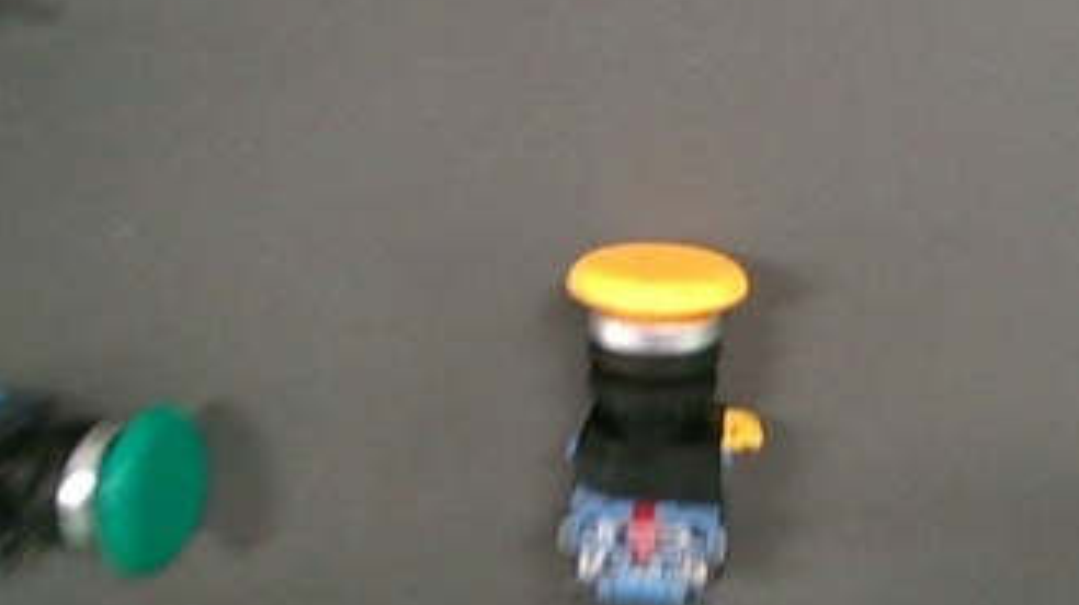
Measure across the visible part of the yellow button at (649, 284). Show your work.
Real size: about 3.9 cm
Endpoints: (567, 284), (748, 284)
Apparent size = 748 - 567 = 181 px
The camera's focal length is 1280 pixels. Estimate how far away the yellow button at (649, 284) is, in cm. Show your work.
Distance = focal length * real size / apparent size = 1280 * 3.9 / 181 = 27.6 cm
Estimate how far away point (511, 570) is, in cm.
31.3
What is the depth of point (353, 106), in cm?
29.6
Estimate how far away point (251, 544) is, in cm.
31.5
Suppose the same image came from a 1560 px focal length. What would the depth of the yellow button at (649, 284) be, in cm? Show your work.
Distance = focal length * real size / apparent size = 1560 * 3.9 / 181 = 33.6 cm
